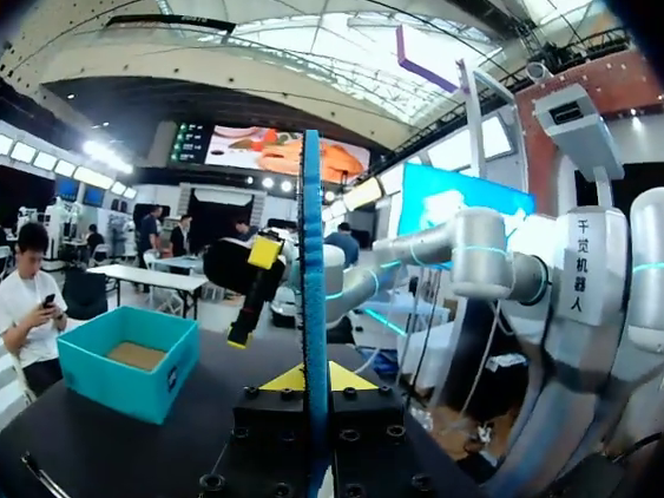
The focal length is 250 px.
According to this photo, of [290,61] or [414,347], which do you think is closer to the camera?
[414,347]

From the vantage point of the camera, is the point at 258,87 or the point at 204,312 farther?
the point at 258,87

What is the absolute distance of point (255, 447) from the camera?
0.05 metres

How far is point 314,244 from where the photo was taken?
0.07m

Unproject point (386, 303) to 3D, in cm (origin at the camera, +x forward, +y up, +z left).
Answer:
(237.3, -53.2, -53.7)

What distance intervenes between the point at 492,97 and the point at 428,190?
10.189 feet

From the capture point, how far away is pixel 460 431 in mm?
1378

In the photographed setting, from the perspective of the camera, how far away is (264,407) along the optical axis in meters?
0.07

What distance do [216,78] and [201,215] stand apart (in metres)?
3.44

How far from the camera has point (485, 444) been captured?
115.9 centimetres

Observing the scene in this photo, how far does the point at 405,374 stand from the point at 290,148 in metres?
5.96

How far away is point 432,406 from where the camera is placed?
1.77 meters

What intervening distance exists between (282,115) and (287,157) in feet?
3.83

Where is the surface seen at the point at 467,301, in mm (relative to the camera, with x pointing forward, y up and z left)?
(1768, -401, -1098)

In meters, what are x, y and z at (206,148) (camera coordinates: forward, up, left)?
(5.657, 2.748, 3.260)

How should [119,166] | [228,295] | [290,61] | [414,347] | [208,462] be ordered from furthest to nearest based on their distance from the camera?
[119,166] → [290,61] → [228,295] → [414,347] → [208,462]

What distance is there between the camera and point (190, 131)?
5.47 metres

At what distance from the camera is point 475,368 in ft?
5.59

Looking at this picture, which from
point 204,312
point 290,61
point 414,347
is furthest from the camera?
point 290,61

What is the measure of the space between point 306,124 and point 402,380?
607.4 centimetres

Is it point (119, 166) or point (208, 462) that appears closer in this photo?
point (208, 462)

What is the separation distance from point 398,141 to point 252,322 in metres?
6.72

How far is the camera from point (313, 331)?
0.07m
